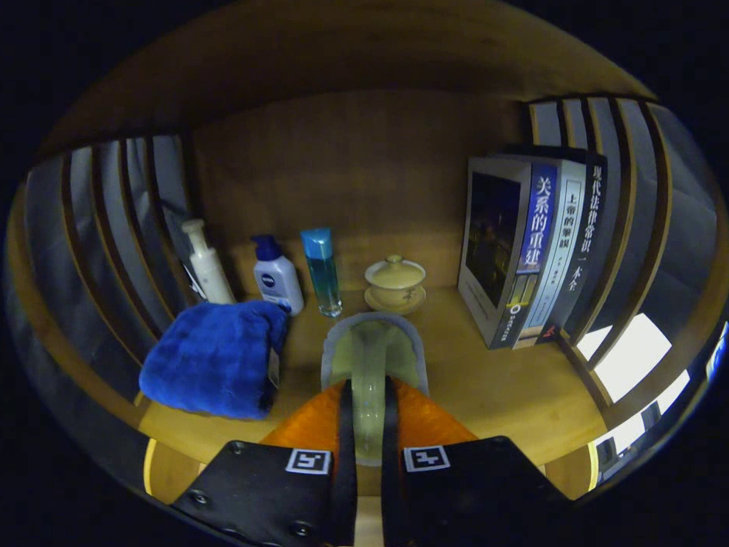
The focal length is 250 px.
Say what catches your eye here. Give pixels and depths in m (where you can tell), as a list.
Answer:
- wooden countertop (500,388): 0.221 m
- folded blue towel (215,358): 0.220 m
- blue cap (266,247): 0.327 m
- white pump bottle (207,264): 0.328 m
- clear blue bottle (321,272)

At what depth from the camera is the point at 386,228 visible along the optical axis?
386mm

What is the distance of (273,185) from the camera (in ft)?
1.157

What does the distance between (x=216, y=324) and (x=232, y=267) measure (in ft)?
0.617

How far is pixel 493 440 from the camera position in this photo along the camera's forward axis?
59mm

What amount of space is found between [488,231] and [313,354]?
0.929 feet

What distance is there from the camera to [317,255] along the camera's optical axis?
0.317m

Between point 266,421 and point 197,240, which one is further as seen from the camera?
point 197,240

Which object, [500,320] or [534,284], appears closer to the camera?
[534,284]

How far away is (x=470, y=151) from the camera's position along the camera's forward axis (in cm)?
31.3

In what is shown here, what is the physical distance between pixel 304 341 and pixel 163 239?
0.888 feet

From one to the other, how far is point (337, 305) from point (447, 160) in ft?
0.988

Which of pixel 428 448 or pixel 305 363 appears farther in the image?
pixel 305 363

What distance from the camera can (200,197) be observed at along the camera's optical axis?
35.5 cm

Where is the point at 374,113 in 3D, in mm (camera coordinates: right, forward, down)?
(13, 293, -263)

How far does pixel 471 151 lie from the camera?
312 millimetres

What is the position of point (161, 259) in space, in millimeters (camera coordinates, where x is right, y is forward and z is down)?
(-291, 275, -27)

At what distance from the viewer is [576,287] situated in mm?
216
